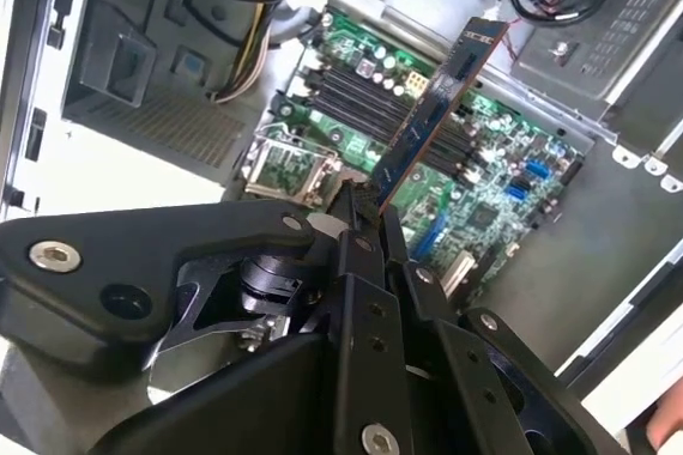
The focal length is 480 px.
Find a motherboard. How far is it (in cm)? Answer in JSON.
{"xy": [496, 176], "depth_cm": 39.7}
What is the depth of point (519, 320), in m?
0.393
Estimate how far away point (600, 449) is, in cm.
8.6
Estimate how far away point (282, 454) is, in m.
0.063
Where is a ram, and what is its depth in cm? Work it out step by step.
Location: (437, 99)
Opposite edges: (377, 194), (491, 20)
Size in the image = √((491 − 377)² + (194 − 20)²) = 208 px
True size ≈ 6.4 cm
Depth = focal length × true size / size in the image = 480 × 6.4 / 208 = 14.8 cm
